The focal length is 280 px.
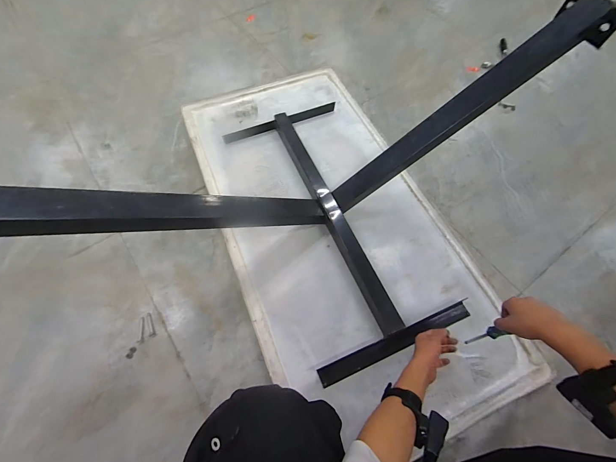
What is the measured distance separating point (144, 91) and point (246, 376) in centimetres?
108.4

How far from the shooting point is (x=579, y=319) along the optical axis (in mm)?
736

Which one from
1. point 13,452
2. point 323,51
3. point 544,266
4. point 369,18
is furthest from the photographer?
point 369,18

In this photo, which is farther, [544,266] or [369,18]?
[369,18]

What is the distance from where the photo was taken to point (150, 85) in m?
1.107

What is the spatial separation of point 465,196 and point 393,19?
0.973 meters

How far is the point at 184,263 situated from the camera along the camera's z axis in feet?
2.580

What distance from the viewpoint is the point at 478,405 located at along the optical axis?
2.024ft

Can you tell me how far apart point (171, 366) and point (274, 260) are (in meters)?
0.345

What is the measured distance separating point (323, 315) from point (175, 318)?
37.6 cm

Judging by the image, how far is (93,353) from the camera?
2.228 ft

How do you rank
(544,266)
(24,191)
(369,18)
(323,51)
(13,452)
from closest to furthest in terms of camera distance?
1. (24,191)
2. (13,452)
3. (544,266)
4. (323,51)
5. (369,18)

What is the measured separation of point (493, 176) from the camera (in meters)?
0.907

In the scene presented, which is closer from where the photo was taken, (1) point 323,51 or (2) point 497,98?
(2) point 497,98

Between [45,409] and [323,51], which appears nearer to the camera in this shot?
[45,409]

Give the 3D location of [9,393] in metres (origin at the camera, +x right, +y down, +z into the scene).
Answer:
(-0.669, 0.365, 0.641)

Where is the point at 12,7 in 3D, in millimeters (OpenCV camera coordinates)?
(-1368, -1037, 1335)

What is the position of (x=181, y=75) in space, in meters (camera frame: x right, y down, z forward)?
(-0.497, -0.608, 1.118)

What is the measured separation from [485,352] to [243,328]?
0.582 meters

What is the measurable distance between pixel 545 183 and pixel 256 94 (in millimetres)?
1043

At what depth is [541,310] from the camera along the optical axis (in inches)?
16.24

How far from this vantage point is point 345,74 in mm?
1105

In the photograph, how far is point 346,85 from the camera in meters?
1.078
